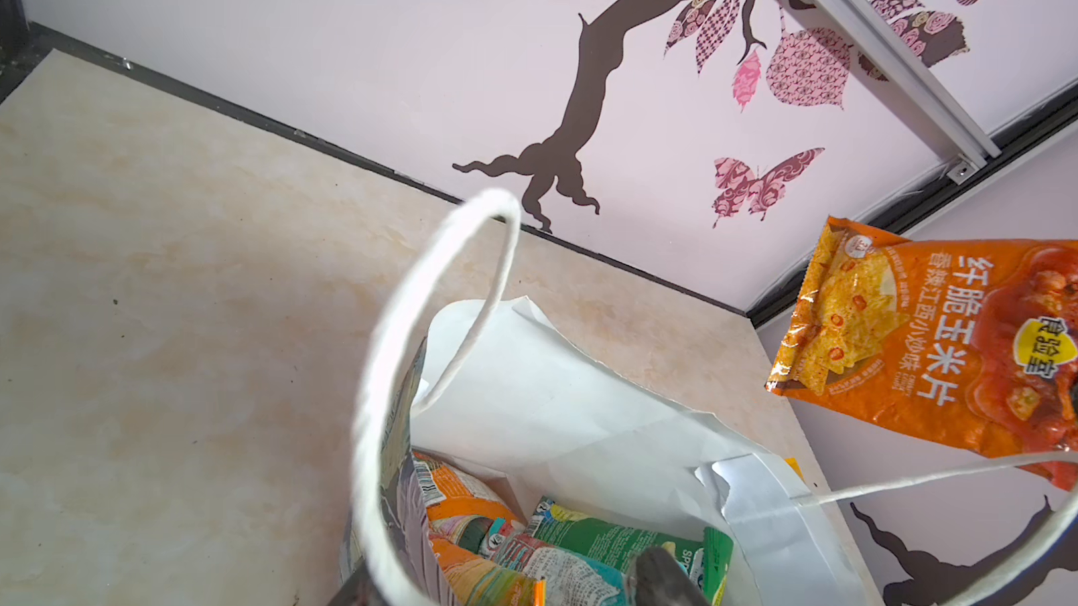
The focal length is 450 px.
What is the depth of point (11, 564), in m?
0.253
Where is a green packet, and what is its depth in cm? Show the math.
Location: (610, 542)
Endpoints: (540, 500), (727, 573)
Apparent size = √((727 - 540)² + (573 - 500)²) = 201 px
True size ≈ 13.6 cm
Distance from the camera = focal length · true size / apparent size = 450 · 13.6 / 201 = 30.4 cm
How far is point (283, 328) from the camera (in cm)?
40.8
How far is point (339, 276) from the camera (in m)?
0.468
